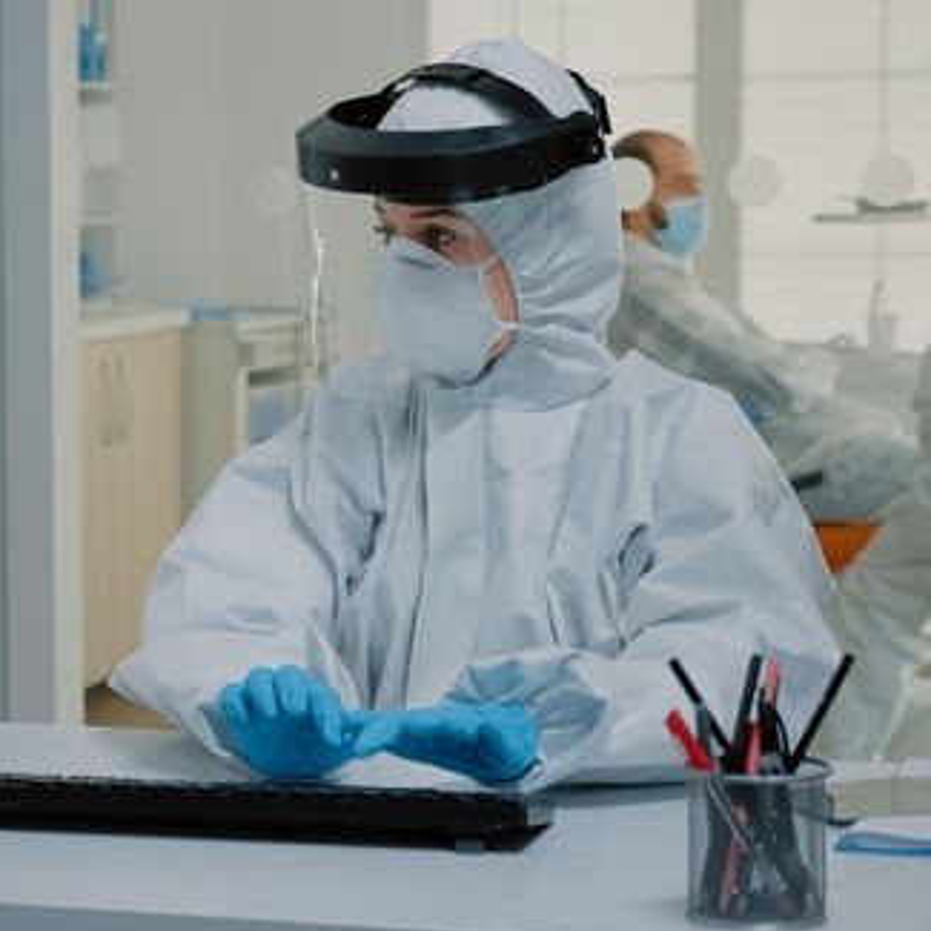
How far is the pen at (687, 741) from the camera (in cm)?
282.4
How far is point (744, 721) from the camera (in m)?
2.817
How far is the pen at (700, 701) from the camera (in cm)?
283.1
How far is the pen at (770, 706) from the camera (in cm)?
283.4
